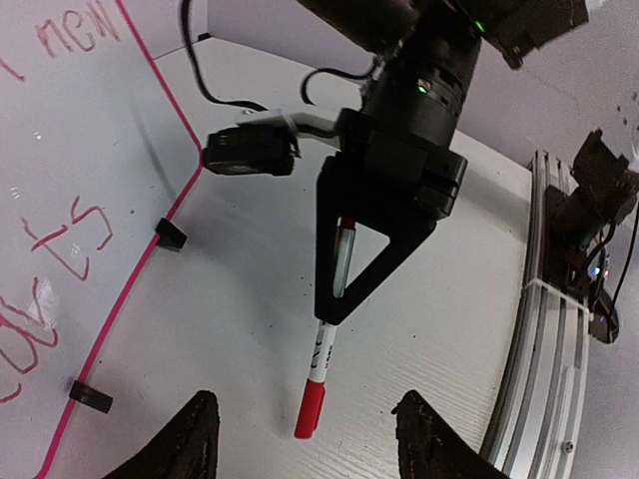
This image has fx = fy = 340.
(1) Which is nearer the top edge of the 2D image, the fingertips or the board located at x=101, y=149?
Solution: The board located at x=101, y=149
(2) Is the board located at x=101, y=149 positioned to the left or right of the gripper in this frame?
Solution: Left
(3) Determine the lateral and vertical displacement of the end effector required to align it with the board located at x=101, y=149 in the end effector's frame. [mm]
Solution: Left by 158 mm and up by 51 mm
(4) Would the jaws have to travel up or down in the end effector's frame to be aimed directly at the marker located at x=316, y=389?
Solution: Down
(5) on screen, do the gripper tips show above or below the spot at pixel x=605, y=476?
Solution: Above
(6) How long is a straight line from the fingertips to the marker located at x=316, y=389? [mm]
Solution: ~102 mm
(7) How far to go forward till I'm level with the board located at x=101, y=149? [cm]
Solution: ~16.0 cm
